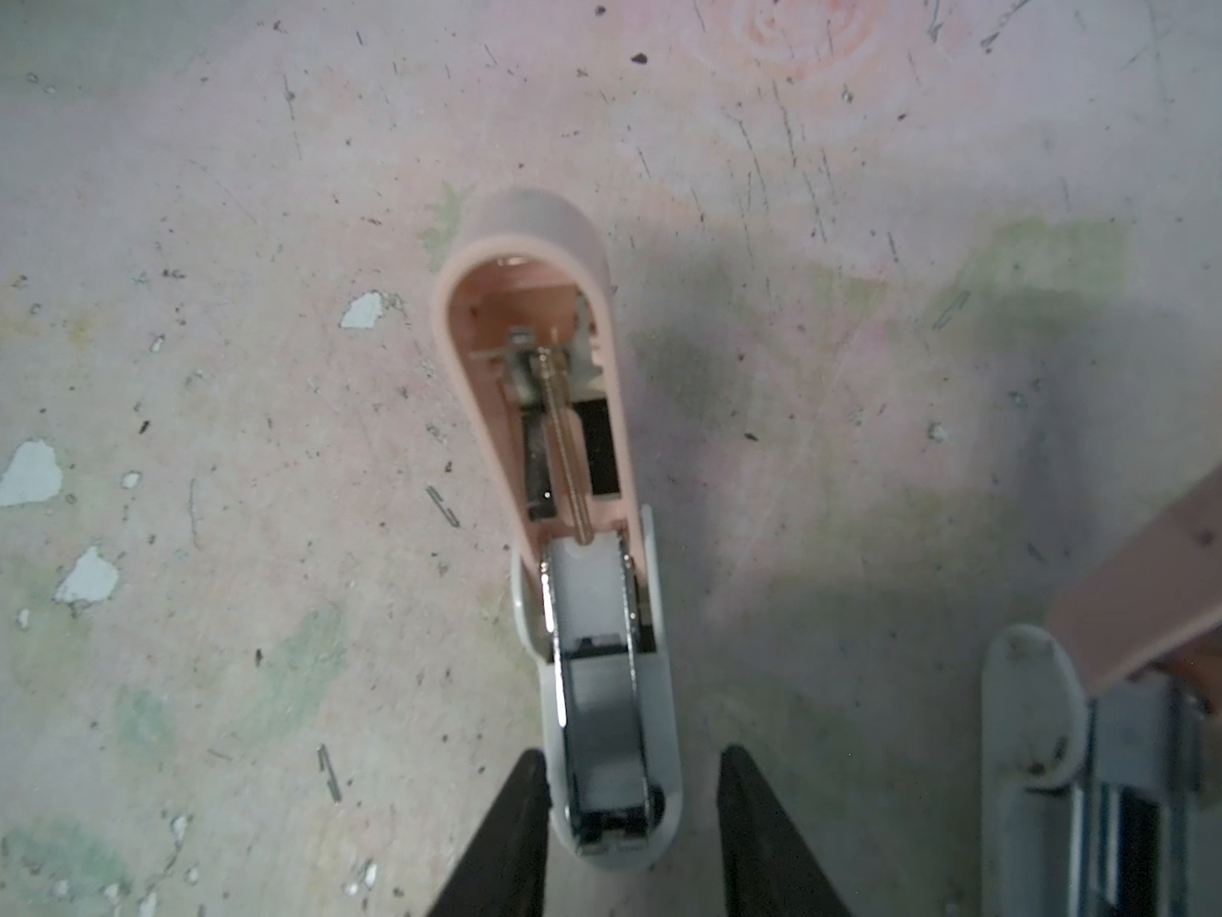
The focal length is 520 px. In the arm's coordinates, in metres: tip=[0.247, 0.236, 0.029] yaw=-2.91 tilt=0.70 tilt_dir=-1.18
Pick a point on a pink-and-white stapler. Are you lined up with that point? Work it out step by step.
Pink-and-white stapler: at (594, 604)
Spot straight below the gripper: (621, 770)
Error right in the image: about -0.004 m
Error up in the image: about 0.028 m
Image right, in the arm's axes = (cos(yaw), sin(yaw)) = (cos(-2.91), sin(-2.91)) = (-0.973, -0.230)
Image up, in the arm's axes = (-sin(yaw), cos(yaw)) = (0.230, -0.973)
Move = error right * image right + error up * image up = -0.004 * (-0.973, -0.230) + 0.028 * (0.230, -0.973) = (0.010, -0.026) m
Target = tip + move = (0.247, 0.236) + (0.010, -0.026) = (0.257, 0.210) m
Length of the move = sqrt(0.010^2 + (-0.026)^2) = 0.028 m
Lined up (within 0.02 m)? 0.028 >= 0.02, so no
